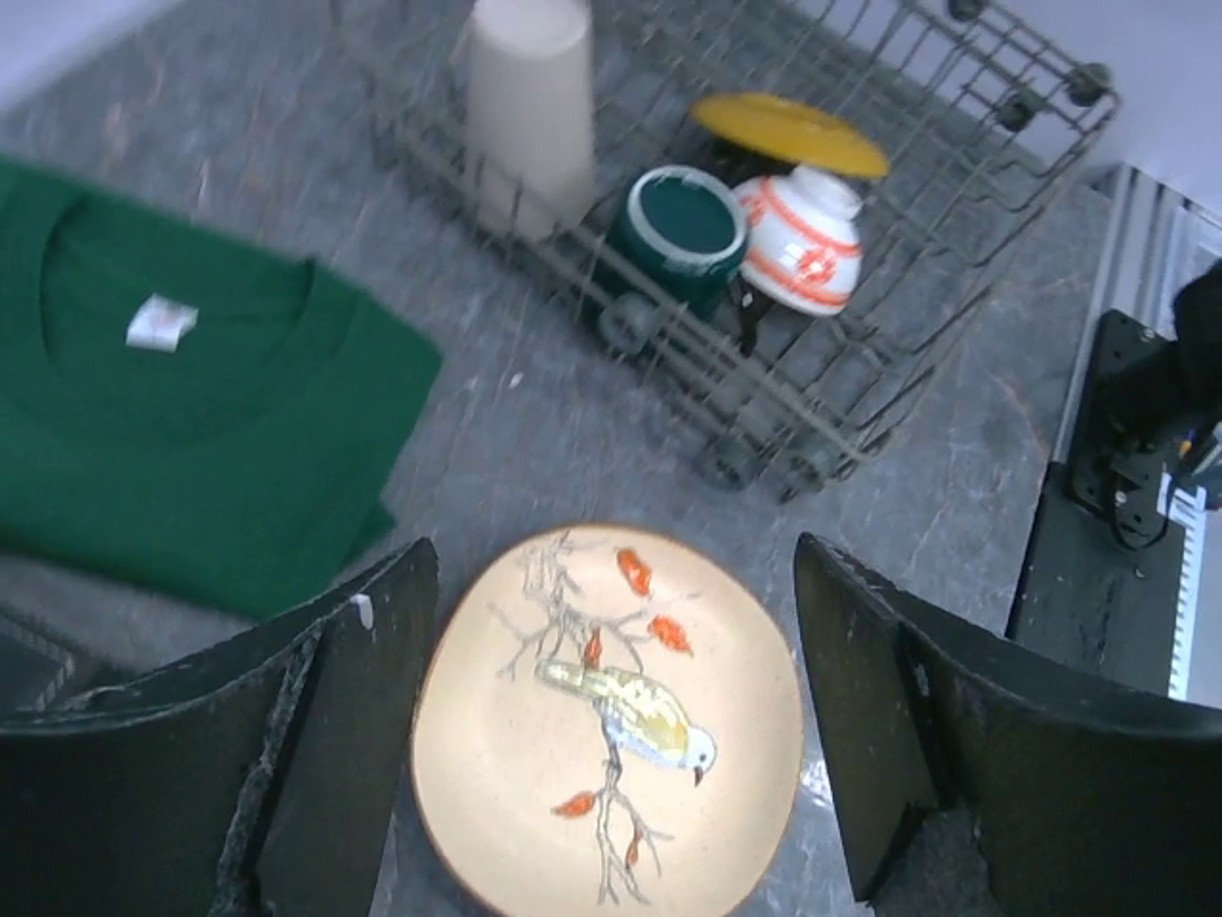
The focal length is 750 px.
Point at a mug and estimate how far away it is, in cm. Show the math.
Pixel: (686, 228)
Endpoints: (631, 189), (738, 269)
Size in pixels = √((738 - 631)² + (269 - 189)²) = 134 px
Real size ≈ 7.5 cm
Depth = focal length × real size / size in pixels = 750 × 7.5 / 134 = 42.0 cm
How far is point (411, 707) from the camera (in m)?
0.133
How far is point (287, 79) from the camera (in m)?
0.513
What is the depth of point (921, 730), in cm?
8.6
